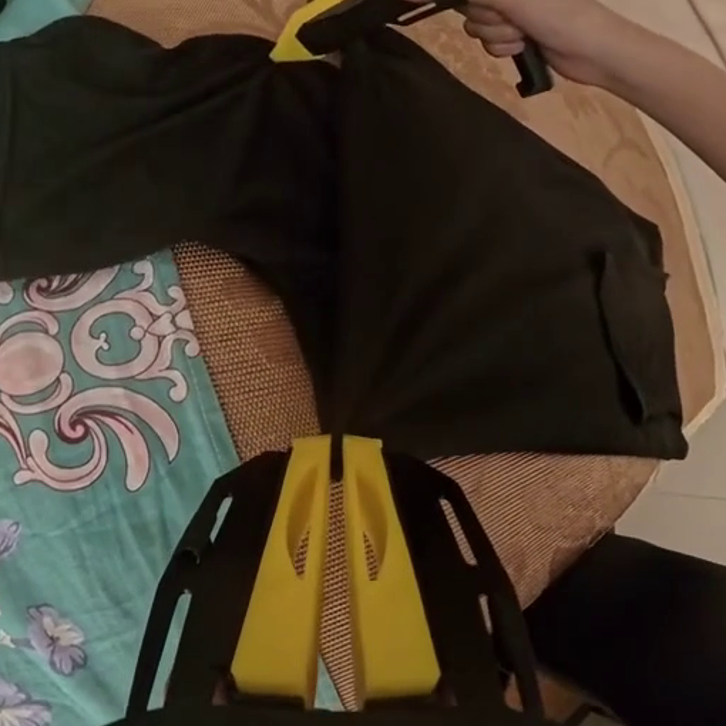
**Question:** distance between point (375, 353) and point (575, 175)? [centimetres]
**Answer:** 45.0 cm.

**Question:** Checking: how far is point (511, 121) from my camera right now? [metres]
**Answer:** 0.442 m.

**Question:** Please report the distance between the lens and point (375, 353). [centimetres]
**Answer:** 27.2 cm.

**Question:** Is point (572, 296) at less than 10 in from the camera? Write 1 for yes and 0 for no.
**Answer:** 0

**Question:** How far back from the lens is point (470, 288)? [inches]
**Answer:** 13.2 in.

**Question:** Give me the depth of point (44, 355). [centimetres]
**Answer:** 17.7 cm.

